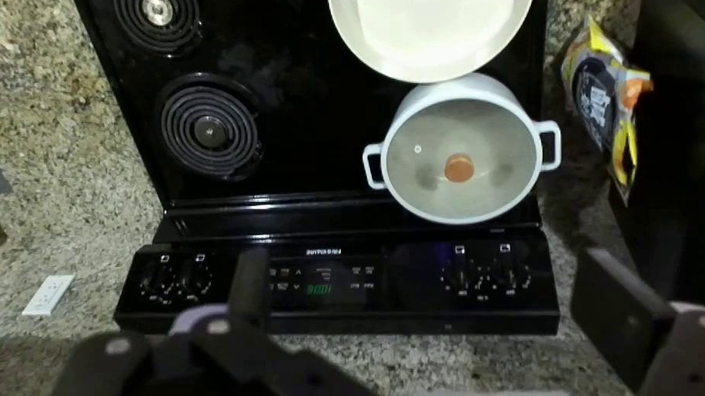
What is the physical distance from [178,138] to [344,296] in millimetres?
443

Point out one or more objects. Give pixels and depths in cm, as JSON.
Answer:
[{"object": "stove", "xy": [285, 72], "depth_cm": 97.7}]

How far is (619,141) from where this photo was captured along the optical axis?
77.7 centimetres

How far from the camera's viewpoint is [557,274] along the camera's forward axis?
1.04 m

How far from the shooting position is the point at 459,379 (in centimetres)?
89.1

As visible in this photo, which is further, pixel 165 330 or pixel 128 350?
pixel 165 330

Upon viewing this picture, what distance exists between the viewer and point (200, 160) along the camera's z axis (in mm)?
1090

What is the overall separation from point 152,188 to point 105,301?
262 mm

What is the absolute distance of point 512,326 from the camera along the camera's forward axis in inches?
34.56

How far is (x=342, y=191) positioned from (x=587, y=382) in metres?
0.53

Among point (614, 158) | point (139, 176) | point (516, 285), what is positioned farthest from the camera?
point (139, 176)

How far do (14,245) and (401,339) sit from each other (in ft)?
3.23

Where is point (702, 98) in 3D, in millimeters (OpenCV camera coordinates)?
(416, -118, 705)

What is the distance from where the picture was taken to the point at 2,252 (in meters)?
1.31

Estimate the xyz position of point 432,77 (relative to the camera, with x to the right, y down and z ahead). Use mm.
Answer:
(122, -187, 890)

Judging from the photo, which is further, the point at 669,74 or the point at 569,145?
the point at 569,145

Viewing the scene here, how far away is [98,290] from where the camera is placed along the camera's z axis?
114.9 centimetres

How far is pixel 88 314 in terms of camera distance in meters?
1.09
